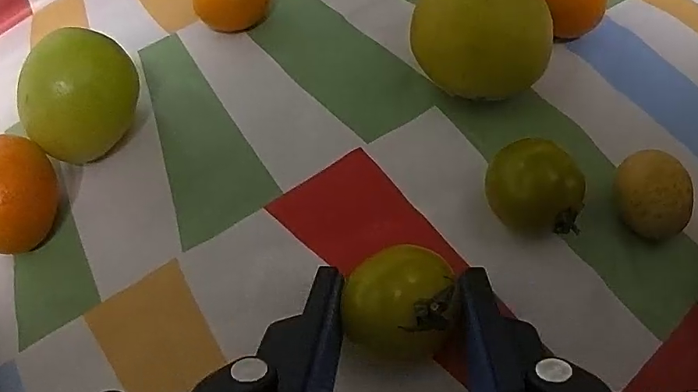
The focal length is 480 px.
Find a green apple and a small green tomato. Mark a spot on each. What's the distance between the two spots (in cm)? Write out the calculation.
Green apple: at (76, 94), depth ≈ 13.4 cm
Small green tomato: at (398, 301), depth ≈ 10.2 cm
Gap across the image ≈ 12.1 cm
Depth gap = 13.4 - 10.2 = 3.2 cm
Distance = √(gap across the image² + depth gap²) = √(12.1² + 3.2²) = 12.5 cm
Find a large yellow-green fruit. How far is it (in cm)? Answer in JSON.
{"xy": [480, 28], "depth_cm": 14.3}
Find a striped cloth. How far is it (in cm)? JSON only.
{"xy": [219, 160], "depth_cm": 15.8}
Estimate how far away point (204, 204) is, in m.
0.147
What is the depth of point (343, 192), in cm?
15.0
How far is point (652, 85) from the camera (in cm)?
17.9
